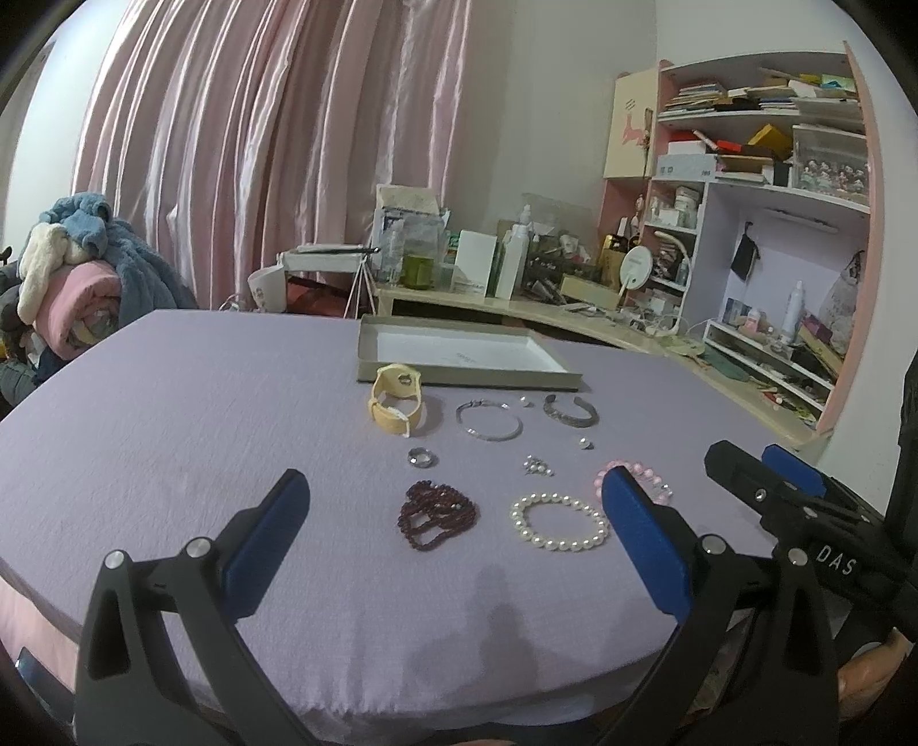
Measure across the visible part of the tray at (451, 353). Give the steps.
Real size ≈ 30.7 cm
Edges: (358, 348), (560, 358)
Size in the image = √((560 - 358)² + (358 - 348)²) = 202 px
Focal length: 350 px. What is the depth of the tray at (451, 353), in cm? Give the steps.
Distance from the camera = focal length × real size / size in the image = 350 × 30.7 / 202 = 53.2 cm
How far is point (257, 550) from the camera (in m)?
0.07
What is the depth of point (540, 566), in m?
0.20
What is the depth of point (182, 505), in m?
0.18
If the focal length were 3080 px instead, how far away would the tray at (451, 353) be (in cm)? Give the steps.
Distance from the camera = focal length × real size / size in the image = 3080 × 30.7 / 202 = 468.1 cm
